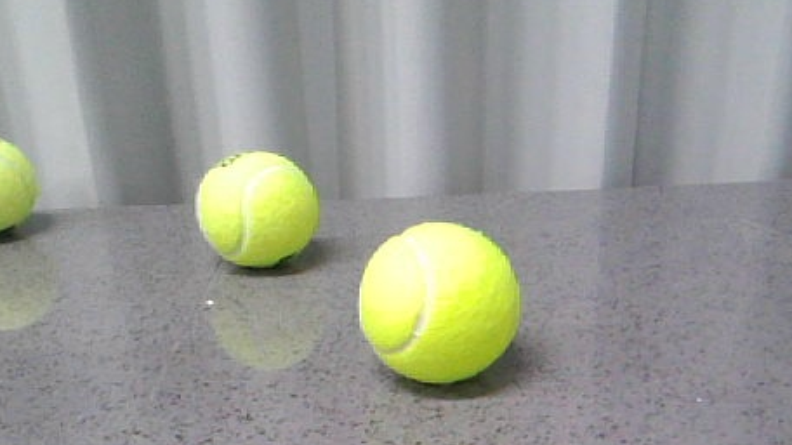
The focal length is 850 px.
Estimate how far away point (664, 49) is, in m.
0.633
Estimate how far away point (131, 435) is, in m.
0.324
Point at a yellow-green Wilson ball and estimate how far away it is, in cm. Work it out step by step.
Pixel: (254, 200)
Opposite edges: (203, 235), (309, 182)
Size in the image = sqrt((309 - 203)^2 + (235 - 182)^2) = 119 px
Physical size ≈ 6.5 cm
Depth = focal length * physical size / size in the image = 850 * 6.5 / 119 = 46.4 cm
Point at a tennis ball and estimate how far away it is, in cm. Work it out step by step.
Pixel: (440, 287)
Opposite edges: (360, 303), (520, 303)
Size in the image = 520 - 360 = 160 px
Physical size ≈ 6.4 cm
Depth = focal length * physical size / size in the image = 850 * 6.4 / 160 = 34.0 cm
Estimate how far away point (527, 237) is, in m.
0.544
